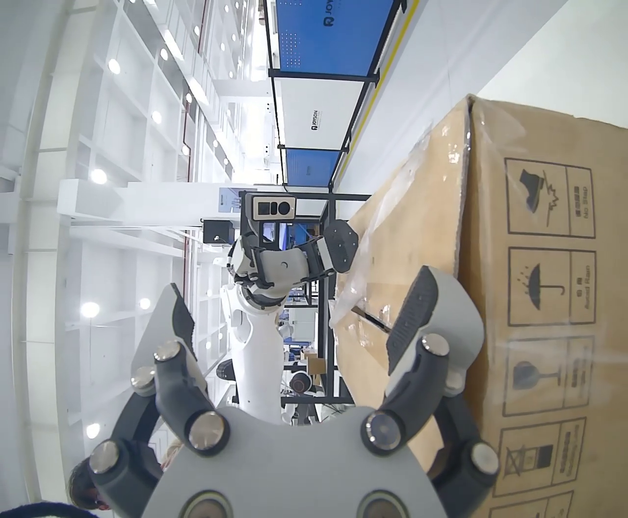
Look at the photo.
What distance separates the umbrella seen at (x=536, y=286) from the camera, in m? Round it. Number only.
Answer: 0.09
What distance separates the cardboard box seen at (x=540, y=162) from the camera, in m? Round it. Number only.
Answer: 0.10
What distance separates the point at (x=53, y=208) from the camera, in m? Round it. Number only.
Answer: 2.47
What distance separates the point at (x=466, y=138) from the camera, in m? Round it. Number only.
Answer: 0.10
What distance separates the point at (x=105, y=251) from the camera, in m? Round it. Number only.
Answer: 3.44
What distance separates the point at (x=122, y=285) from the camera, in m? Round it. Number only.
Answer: 3.73
